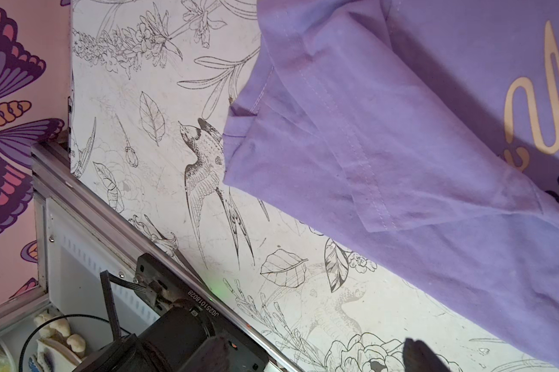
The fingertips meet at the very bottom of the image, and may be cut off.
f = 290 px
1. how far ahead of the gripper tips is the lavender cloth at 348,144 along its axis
5.8 inches
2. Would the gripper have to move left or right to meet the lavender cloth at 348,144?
Right
